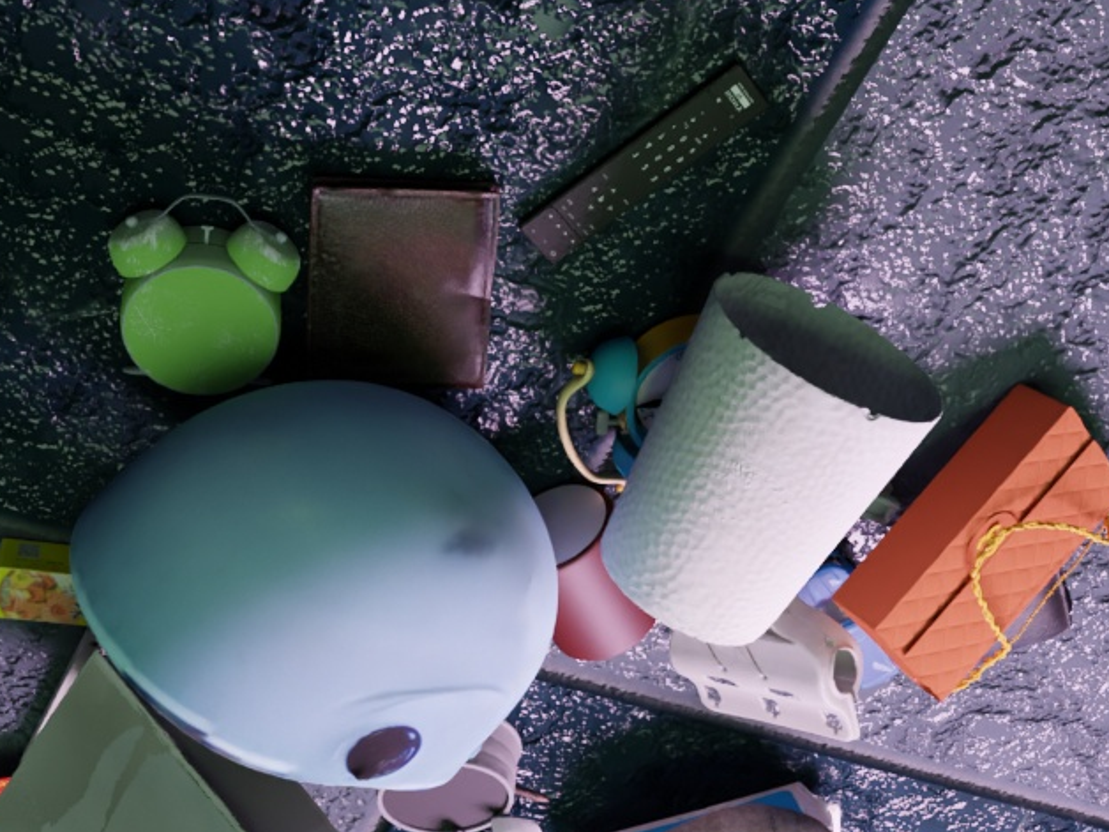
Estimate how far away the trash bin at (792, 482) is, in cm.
86.2
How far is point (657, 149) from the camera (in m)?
0.830
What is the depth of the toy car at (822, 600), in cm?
105.0
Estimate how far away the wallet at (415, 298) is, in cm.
85.4
